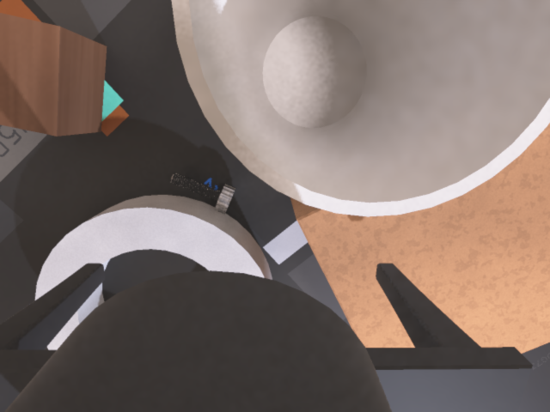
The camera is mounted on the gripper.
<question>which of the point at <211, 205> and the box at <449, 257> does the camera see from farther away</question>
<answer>The point at <211, 205></answer>
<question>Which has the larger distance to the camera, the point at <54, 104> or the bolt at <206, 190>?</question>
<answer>The bolt at <206, 190></answer>
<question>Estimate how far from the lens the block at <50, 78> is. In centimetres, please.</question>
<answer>11.8 cm</answer>
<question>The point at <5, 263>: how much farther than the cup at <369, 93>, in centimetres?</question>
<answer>3.2 cm</answer>
